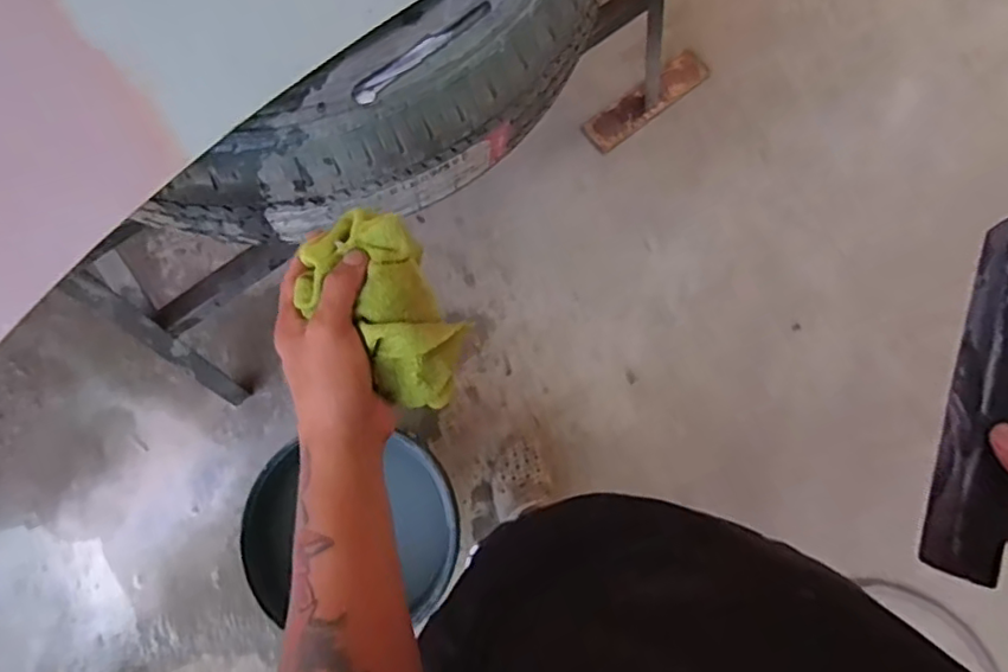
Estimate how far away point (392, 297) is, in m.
0.416
